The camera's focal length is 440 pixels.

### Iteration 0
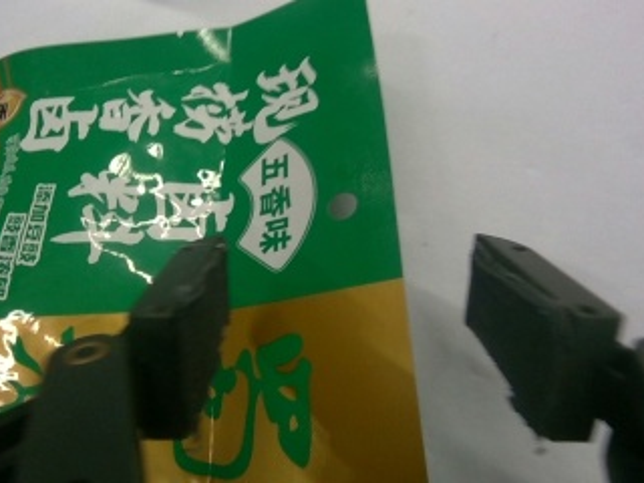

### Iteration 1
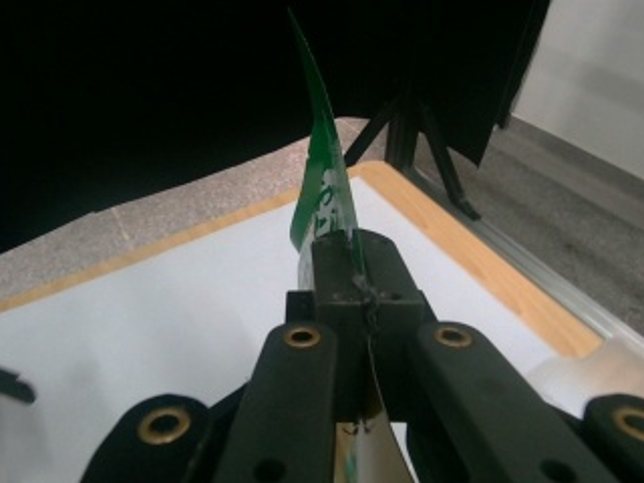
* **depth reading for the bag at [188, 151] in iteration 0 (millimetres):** 140
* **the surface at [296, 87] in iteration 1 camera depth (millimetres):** 1320

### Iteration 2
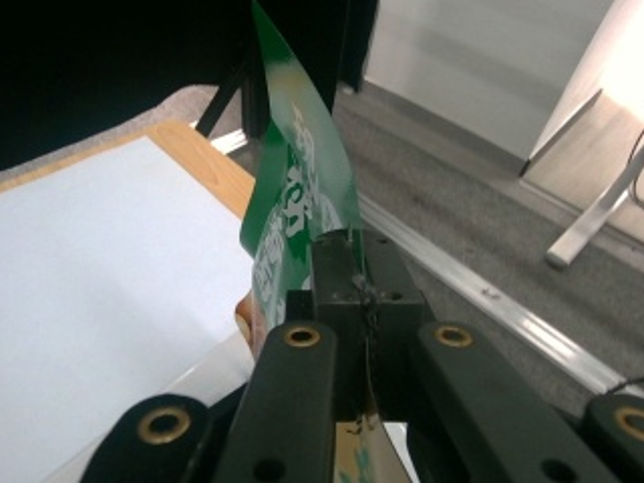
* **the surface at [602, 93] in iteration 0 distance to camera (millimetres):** 152
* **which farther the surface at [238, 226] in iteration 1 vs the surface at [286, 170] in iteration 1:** surface at [286, 170] in iteration 1

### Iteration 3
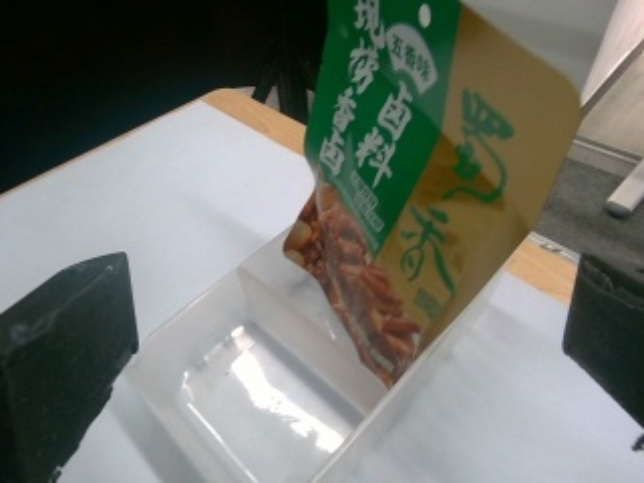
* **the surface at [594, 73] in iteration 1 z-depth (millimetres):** 1490
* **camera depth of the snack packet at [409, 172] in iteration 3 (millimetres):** 202
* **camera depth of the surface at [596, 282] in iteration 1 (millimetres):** 1288
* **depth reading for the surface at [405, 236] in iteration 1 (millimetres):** 487
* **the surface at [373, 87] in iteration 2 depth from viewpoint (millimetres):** 1871
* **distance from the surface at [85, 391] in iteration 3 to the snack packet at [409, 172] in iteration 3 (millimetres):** 164
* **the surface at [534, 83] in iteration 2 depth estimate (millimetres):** 1419
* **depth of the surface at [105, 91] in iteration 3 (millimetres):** 1190
